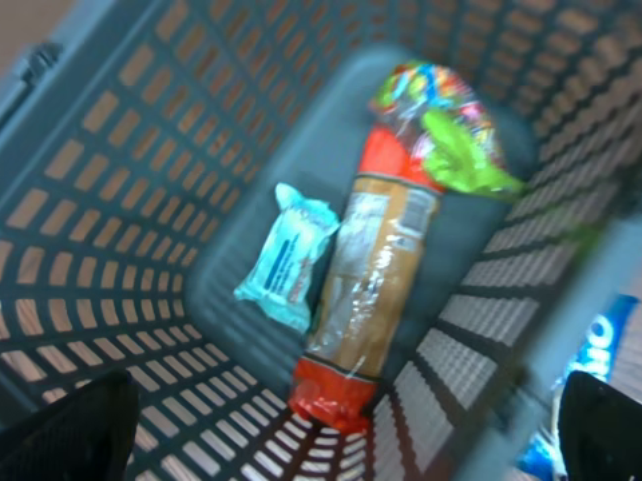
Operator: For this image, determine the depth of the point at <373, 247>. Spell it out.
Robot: Thirty-nine centimetres
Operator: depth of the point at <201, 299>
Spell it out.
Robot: Forty-five centimetres
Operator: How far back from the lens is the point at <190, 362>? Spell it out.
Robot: Thirty-seven centimetres
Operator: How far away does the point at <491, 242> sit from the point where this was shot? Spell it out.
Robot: Thirty-eight centimetres
